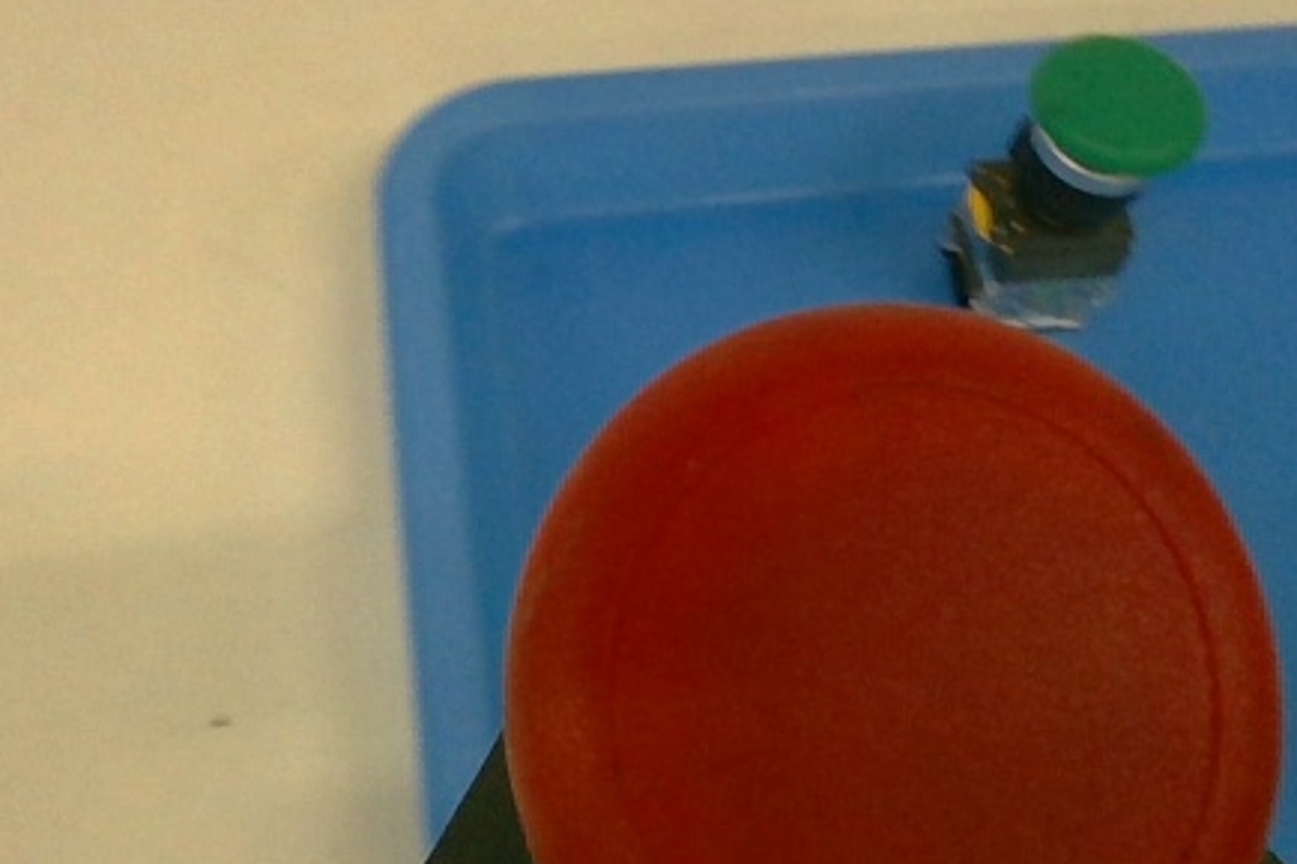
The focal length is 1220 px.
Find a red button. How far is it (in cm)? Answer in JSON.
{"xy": [895, 665], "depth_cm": 5.7}
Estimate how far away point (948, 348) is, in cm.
6.1
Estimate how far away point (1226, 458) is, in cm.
30.1
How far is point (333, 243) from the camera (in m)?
0.313
